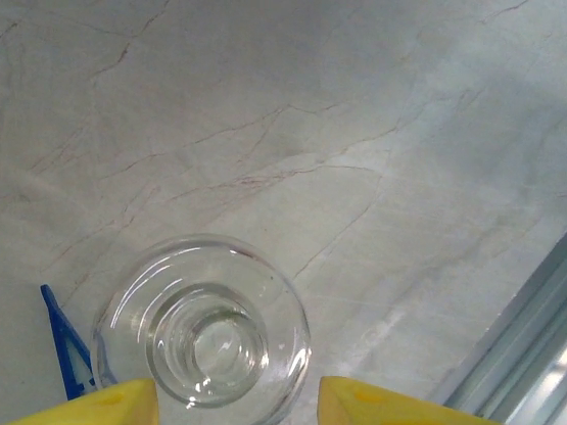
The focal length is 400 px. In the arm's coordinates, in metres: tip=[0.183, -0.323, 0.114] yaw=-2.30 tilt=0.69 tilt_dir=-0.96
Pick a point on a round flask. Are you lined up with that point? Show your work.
Round flask: at (201, 342)
Spot straight below the gripper: (199, 367)
Offset right in the image ≈ 0.001 m
Offset up in the image ≈ 0.011 m
Image right, in the arm's axes = (cos(yaw), sin(yaw)) = (cos(-2.30), sin(-2.30)) = (-0.666, -0.746)
Image up, in the arm's axes = (-sin(yaw), cos(yaw)) = (0.746, -0.666)
Move = offset right × image right + offset up × image up = 0.001 × (-0.666, -0.746) + 0.011 × (0.746, -0.666) = (0.008, -0.008) m
Target = tip + move = (0.183, -0.323) + (0.008, -0.008) = (0.191, -0.331) m
Distance to move = √(0.008² + (-0.008)²) = 0.011 m
Lined up (within 0.02 m)? 0.011 < 0.02, so yes
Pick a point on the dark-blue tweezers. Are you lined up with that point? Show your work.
Dark-blue tweezers: at (64, 342)
Spot straight below the gripper: (199, 367)
Offset right in the image ≈ -0.059 m
Offset up in the image ≈ 0.010 m
Image right, in the arm's axes = (cos(yaw), sin(yaw)) = (cos(-2.30), sin(-2.30)) = (-0.666, -0.746)
Image up, in the arm's axes = (-sin(yaw), cos(yaw)) = (0.746, -0.666)
Move = offset right × image right + offset up × image up = -0.059 × (-0.666, -0.746) + 0.010 × (0.746, -0.666) = (0.047, 0.037) m
Target = tip + move = (0.183, -0.323) + (0.047, 0.037) = (0.230, -0.286) m
Distance to move = √(0.047² + 0.037²) = 0.060 m
Lined up (within 0.02 m)? 0.060 ≥ 0.02, so no
